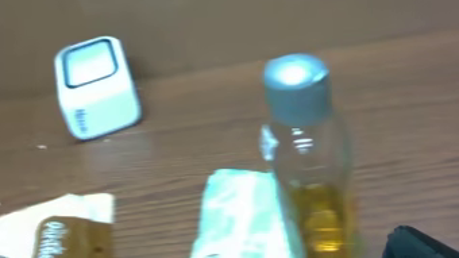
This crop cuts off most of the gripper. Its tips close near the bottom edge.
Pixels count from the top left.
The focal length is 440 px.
[INFO] jaw tip to the bottle seen at (307, 196) distance: 0.139 meters
[INFO] Euclidean distance to the scanner seen at (96, 88) from fingertips: 0.449 meters
